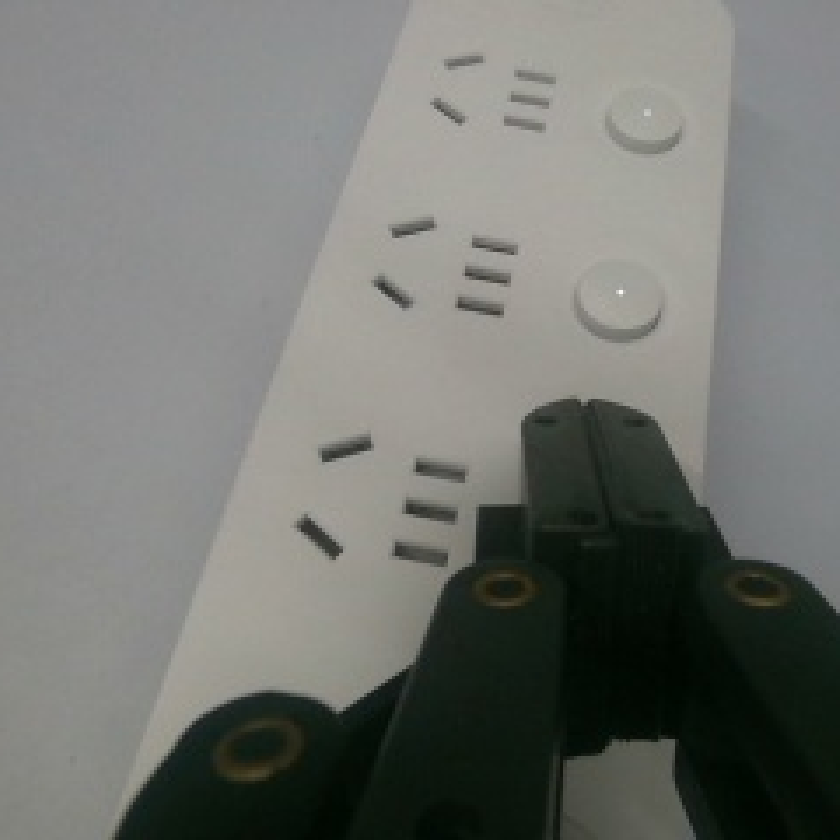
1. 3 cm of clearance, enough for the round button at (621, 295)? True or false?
true
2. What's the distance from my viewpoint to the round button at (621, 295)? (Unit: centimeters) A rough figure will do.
Close to 12 cm.
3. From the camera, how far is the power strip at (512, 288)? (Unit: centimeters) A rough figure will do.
The depth is 12 cm.
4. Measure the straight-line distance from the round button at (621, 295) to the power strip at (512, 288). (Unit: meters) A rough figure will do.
Close to 0.02 m.
